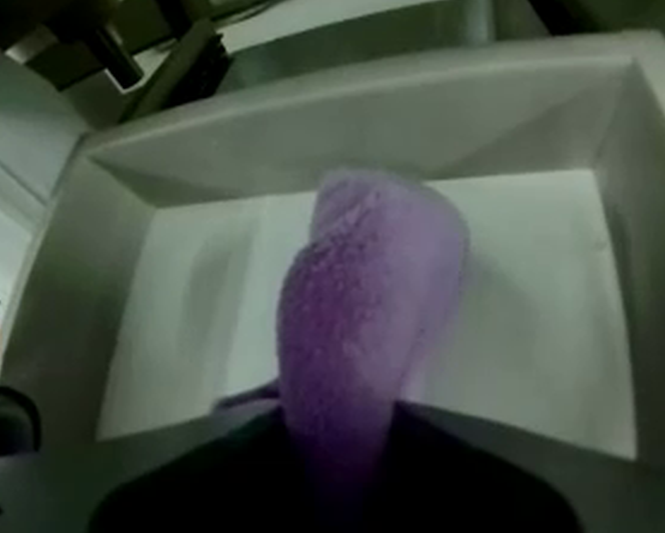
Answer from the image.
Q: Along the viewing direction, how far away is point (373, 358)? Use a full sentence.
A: Relative to the camera, point (373, 358) sits at a depth of 84 millimetres.
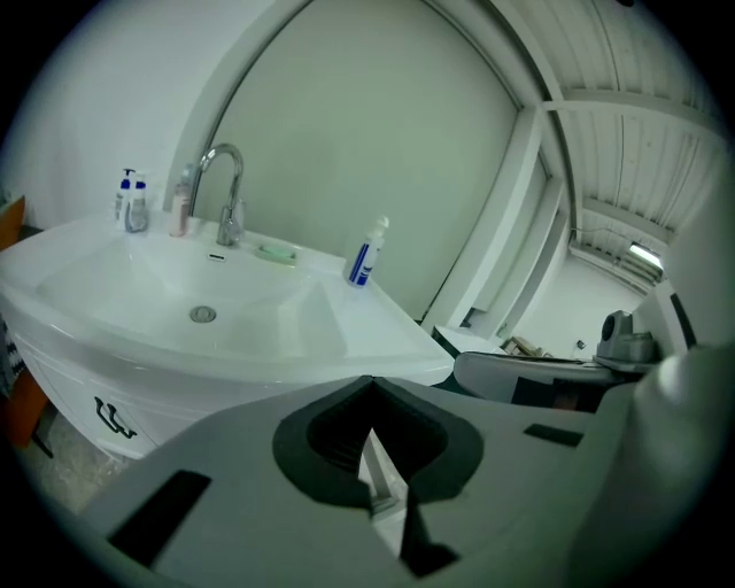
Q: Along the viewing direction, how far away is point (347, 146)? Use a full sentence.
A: Relative to the camera, point (347, 146) sits at a depth of 598 millimetres.
